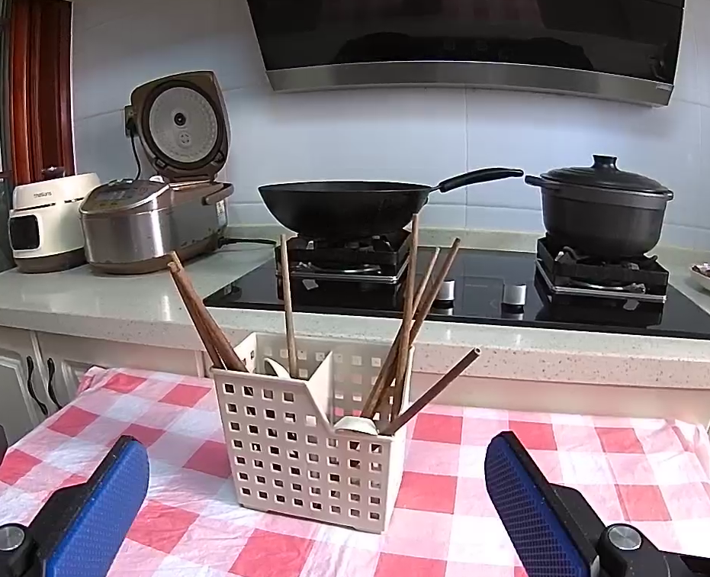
At what distance from the camera does the spot at pixel x=398, y=365 appear? Roughly is fine.
About 38 cm from the camera.
Tell me how far into the scene the spot at pixel x=256, y=494 sits, measured from the camera. Roughly is fine.
I'd estimate 39 cm.
For this image, determine the depth of the spot at pixel x=65, y=54. Roughly is fine.
The depth is 116 cm.
The spot at pixel x=311, y=385 is how far from the camera? Roughly is fine.
Close to 36 cm.
